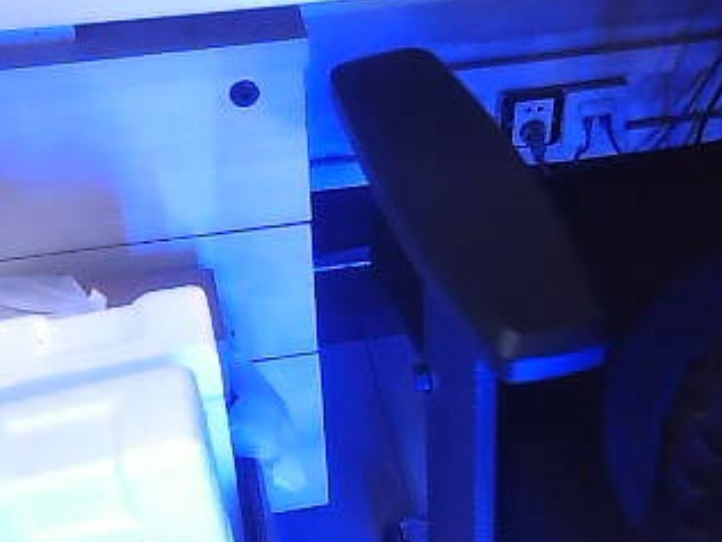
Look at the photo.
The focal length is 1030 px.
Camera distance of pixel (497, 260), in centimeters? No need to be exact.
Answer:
~51 cm.
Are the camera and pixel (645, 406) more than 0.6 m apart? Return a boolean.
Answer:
False
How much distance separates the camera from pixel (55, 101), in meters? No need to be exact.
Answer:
~0.77 m.
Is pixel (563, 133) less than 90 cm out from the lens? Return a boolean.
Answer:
False
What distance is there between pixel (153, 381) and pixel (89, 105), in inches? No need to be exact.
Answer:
~10 in.
